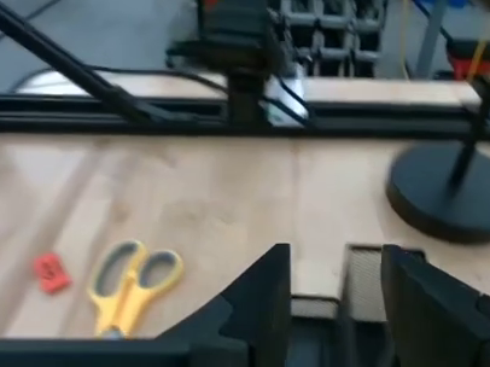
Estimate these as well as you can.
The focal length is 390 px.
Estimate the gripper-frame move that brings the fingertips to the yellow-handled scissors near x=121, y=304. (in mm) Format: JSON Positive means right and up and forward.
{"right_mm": -158, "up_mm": -146, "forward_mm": 174}
